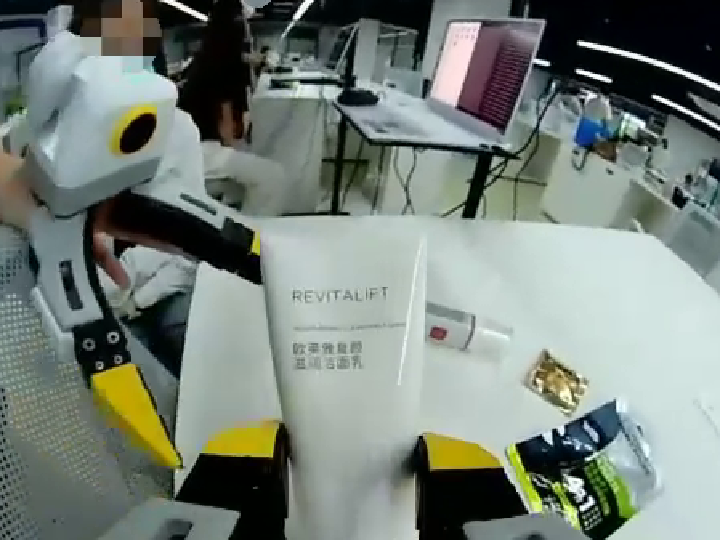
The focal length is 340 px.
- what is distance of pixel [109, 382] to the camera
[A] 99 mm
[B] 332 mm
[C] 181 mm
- A
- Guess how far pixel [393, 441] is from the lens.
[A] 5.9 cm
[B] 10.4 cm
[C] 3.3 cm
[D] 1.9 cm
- B
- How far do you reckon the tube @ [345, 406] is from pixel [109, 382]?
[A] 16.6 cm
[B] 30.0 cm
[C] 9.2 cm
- C
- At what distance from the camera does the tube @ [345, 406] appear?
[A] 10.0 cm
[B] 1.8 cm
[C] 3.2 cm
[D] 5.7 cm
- A
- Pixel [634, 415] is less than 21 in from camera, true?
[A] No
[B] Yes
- B
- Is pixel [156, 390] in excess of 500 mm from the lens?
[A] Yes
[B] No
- B
